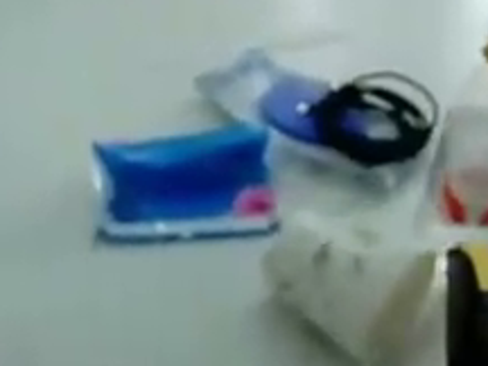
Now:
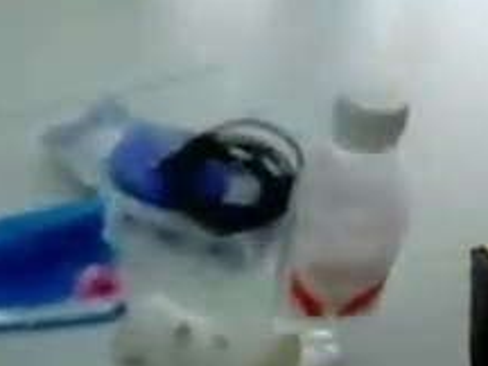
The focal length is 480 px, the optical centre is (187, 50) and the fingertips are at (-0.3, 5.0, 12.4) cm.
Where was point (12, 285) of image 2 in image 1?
[175, 199]
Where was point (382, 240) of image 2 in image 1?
out of view
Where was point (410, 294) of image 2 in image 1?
out of view
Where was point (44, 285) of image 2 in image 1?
[205, 200]
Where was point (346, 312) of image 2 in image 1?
[485, 222]
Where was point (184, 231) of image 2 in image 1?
[332, 162]
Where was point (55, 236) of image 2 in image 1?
[221, 155]
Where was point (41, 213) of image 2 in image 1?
[207, 136]
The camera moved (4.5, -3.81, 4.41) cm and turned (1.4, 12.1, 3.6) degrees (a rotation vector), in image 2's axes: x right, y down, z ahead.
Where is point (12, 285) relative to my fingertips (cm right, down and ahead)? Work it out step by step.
Same point in image 1: (175, 199)
Lens distortion: too large to triangulate
Depth ≈ 27.6 cm
Right of the camera ≈ -11.7 cm
Down from the camera ≈ 15.7 cm
Offset = (right, down, depth) - fingertips = (-11.7, 15.7, 27.6) - (-0.3, 5.0, 12.4) = (-11.4, 10.7, 15.2) cm
Is that point where the fingertips would close? no
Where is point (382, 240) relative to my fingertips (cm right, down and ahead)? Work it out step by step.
Same point in image 1: out of view, so can't triangulate
Depth ≈ 18.3 cm
Right of the camera ≈ 8.4 cm
Down from the camera ≈ 8.2 cm
Offset = (right, down, depth) - fingertips = (8.4, 8.2, 18.3) - (-0.3, 5.0, 12.4) = (8.7, 3.2, 5.9) cm
Is that point where the fingertips would close? no
